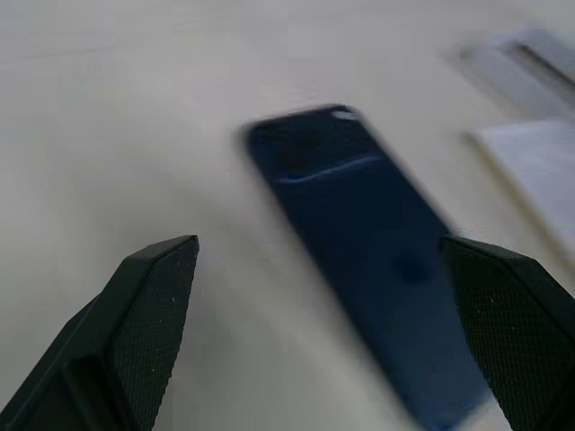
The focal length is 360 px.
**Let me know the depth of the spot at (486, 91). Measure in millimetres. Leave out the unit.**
239

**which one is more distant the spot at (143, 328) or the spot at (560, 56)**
spot at (560, 56)

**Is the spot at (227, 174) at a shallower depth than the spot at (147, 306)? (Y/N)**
N

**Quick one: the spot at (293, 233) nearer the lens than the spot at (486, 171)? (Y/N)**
Y

